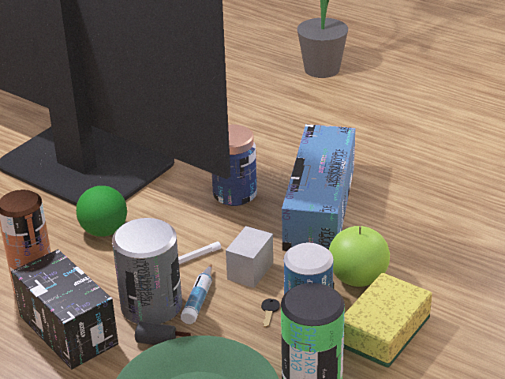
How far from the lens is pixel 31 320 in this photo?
121.6 cm

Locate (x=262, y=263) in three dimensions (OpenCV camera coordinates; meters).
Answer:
(0.012, 0.091, 1.284)

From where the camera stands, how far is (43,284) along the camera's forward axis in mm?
1184

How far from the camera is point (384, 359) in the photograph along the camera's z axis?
115.5 centimetres

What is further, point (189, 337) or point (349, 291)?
point (349, 291)

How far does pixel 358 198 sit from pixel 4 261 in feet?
1.58

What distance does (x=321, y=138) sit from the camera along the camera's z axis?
1.43 meters

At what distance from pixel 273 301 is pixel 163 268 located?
152mm

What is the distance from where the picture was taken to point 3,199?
1.22 metres

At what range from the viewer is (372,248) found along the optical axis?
123.7 centimetres

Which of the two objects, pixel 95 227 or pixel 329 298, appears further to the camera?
pixel 95 227

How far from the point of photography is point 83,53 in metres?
1.39

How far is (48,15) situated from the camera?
135.1 cm

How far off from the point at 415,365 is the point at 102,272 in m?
0.41

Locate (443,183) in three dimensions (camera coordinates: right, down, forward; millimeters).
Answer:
(266, -8, 1453)

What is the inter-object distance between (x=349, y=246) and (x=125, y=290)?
271 mm

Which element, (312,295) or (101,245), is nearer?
(312,295)

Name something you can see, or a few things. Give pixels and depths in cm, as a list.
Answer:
- can [23, 228]: 120.4 cm
- ball [101, 211]: 133.0 cm
